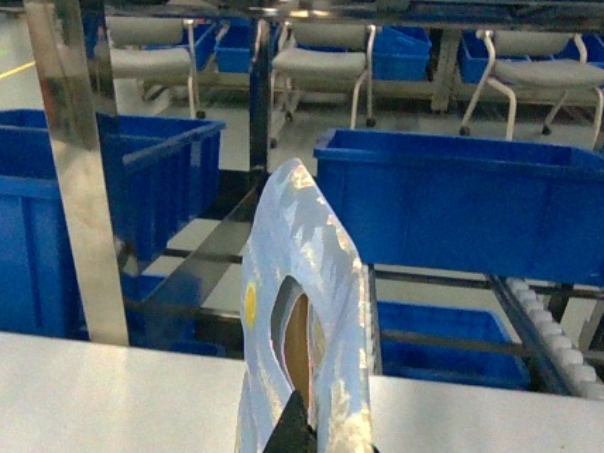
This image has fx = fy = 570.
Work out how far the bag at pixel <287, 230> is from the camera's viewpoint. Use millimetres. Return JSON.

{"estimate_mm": 122}

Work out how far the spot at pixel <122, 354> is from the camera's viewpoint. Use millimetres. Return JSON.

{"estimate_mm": 459}

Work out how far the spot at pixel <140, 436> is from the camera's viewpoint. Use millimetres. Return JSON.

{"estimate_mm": 387}

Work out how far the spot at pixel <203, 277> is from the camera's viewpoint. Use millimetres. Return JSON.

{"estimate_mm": 767}

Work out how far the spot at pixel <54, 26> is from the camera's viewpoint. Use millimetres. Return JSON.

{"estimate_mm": 359}

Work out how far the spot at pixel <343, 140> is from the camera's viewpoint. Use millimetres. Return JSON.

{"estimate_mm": 1058}

